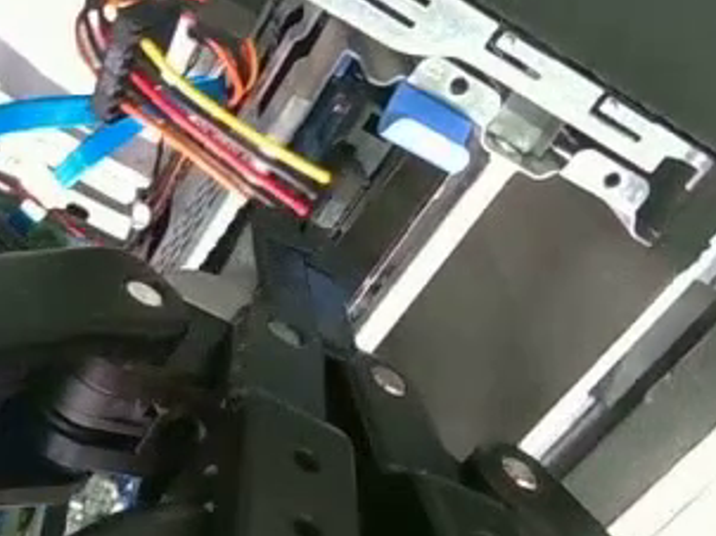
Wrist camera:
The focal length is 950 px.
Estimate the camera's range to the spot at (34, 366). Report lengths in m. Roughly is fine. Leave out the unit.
0.10
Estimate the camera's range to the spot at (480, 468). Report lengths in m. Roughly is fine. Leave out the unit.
0.12
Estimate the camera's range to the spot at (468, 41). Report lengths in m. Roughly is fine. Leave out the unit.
0.16
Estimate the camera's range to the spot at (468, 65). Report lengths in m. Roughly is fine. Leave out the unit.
0.17
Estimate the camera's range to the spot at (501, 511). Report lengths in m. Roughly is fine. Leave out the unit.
0.10
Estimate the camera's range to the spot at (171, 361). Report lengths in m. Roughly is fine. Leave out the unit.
0.11
